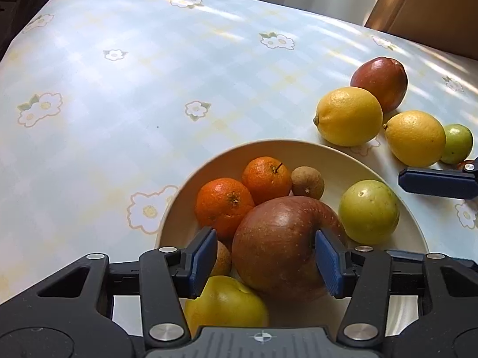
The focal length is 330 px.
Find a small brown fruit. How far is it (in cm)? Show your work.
Pixel: (307, 183)
Endpoints: (290, 179), (324, 185)
Size in pixels = √((324 − 290)² + (185 − 179)²) = 35 px
Actual size ≈ 2.6 cm
Distance from the camera = focal length × actual size ÷ size in pixels = 330 × 2.6 ÷ 35 = 24.5 cm
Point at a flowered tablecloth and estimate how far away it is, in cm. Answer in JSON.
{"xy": [115, 106], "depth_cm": 26.8}
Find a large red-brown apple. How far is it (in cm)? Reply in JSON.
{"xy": [281, 247], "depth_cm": 14.6}
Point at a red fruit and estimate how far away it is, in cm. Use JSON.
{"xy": [380, 77], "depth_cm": 32.2}
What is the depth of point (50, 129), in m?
0.235
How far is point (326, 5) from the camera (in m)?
0.810
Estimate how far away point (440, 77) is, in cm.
48.1
